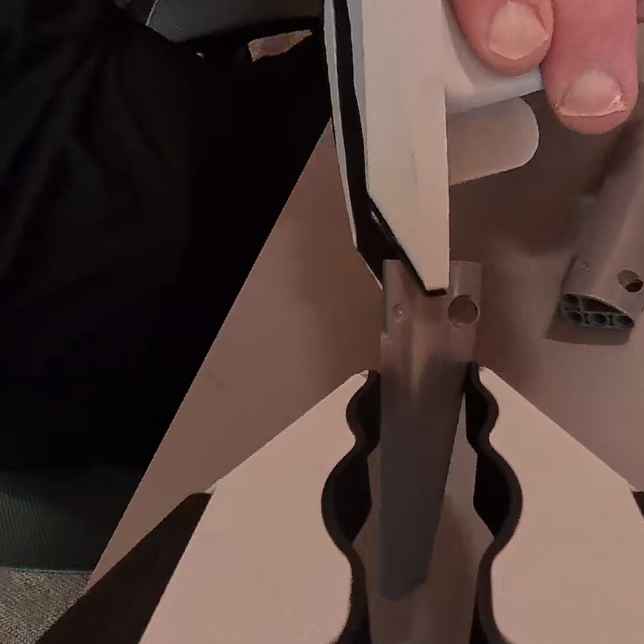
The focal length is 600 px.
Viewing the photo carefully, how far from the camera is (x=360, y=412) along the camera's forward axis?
4.59 inches

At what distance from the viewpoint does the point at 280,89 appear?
533mm

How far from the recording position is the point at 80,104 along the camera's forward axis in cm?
38.3

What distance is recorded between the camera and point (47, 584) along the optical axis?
3.986 ft

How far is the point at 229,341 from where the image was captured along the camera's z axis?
0.256 metres

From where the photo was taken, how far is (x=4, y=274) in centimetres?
35.1

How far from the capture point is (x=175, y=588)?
0.076 m

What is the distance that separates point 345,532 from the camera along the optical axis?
96mm

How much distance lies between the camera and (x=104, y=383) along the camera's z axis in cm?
40.1
